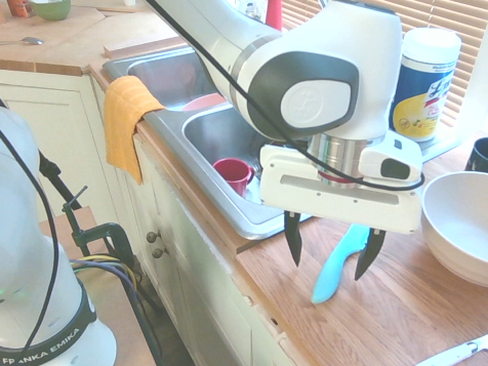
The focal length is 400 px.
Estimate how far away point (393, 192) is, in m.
0.47
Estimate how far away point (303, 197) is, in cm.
50.5
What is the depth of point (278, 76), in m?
0.35
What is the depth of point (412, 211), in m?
0.46
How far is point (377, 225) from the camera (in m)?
0.49
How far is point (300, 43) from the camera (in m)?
0.36
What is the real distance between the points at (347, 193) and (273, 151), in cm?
10.4
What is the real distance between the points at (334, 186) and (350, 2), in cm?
20.8
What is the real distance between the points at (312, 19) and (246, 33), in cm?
7.3
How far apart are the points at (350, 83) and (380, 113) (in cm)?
6.9
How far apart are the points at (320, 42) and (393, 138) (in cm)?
16.2
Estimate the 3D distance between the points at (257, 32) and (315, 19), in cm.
6.3
